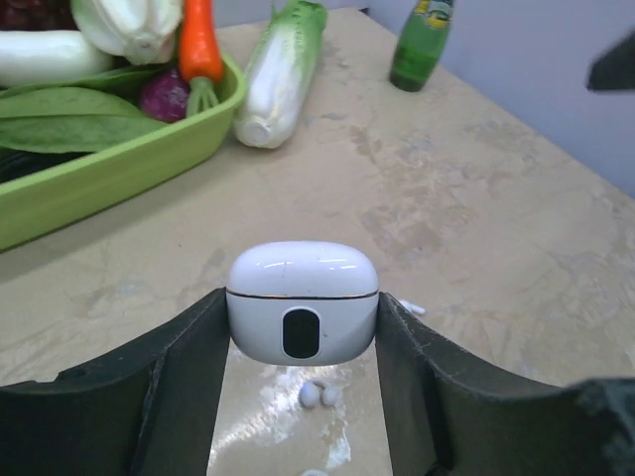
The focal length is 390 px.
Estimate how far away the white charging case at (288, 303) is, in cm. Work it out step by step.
Actual span ~ 5.0 cm
Edge pixels: (227, 303), (377, 303)
Span in the image = 377 - 227 = 150 px
Distance from the camera = focal length * actual span / span in the image = 390 * 5.0 / 150 = 13.0 cm
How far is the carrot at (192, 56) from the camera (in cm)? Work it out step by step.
Actual span ~ 4.1 cm
Edge pixels: (178, 59), (220, 53)
Span in the image = sqrt((220 - 178)**2 + (59 - 53)**2) = 42 px
Distance from the camera = focal length * actual span / span in the image = 390 * 4.1 / 42 = 38.1 cm
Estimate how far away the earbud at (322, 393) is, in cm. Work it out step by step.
Actual span ~ 3.0 cm
Edge pixels: (300, 393), (338, 393)
Span in the image = 338 - 300 = 38 px
Distance from the camera = focal length * actual span / span in the image = 390 * 3.0 / 38 = 30.8 cm
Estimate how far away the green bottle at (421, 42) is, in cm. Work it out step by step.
Actual span ~ 6.2 cm
Edge pixels: (401, 35), (442, 50)
Span in the image = sqrt((442 - 401)**2 + (50 - 35)**2) = 44 px
Distance from the camera = focal length * actual span / span in the image = 390 * 6.2 / 44 = 55.0 cm
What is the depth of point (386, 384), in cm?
11.9
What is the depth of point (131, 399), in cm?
6.8
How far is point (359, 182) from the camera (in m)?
0.451
